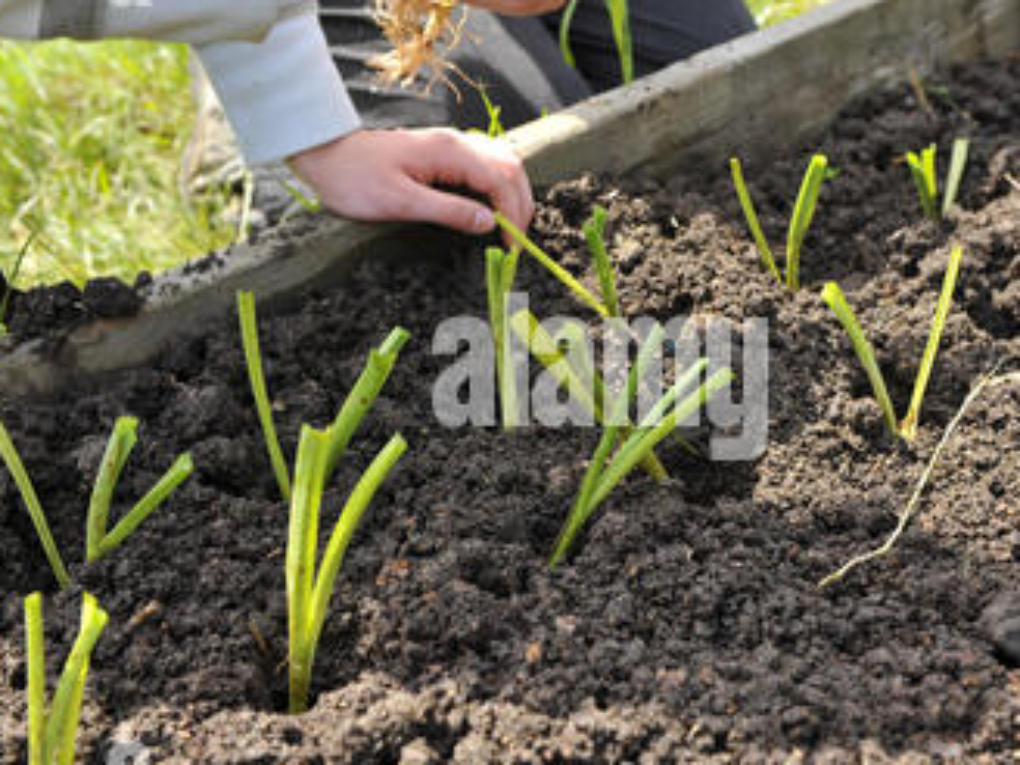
**How long is the green seedling leaf seen at [309, 517] please? Use a full sentence.**
The span of the green seedling leaf seen at [309, 517] along its longest direction is 158 millimeters.

**In the actual world, the bundle of roots seen at [415, 35] is how far from the green seedling leaf seen at [309, 517]? Use a full sentence.**
The real-world distance between the bundle of roots seen at [415, 35] and the green seedling leaf seen at [309, 517] is approximately 372 millimeters.

**How do the green seedling leaf seen at [309, 517] and the bundle of roots compare, which is closer to the camera? Use a full sentence.**
When the green seedling leaf seen at [309, 517] and the bundle of roots are compared by distance to the camera, the closer is the green seedling leaf.

